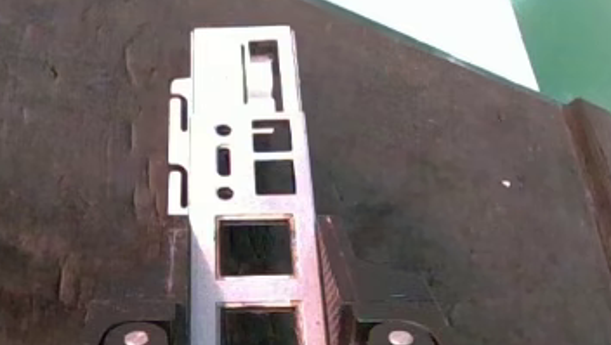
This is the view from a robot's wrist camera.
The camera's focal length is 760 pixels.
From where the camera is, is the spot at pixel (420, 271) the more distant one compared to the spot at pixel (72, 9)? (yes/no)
yes
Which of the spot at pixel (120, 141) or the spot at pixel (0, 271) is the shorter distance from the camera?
the spot at pixel (0, 271)
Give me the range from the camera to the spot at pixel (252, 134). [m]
0.177 meters
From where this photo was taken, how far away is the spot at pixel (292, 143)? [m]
0.176 meters
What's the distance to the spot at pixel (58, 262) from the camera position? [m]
0.173 meters
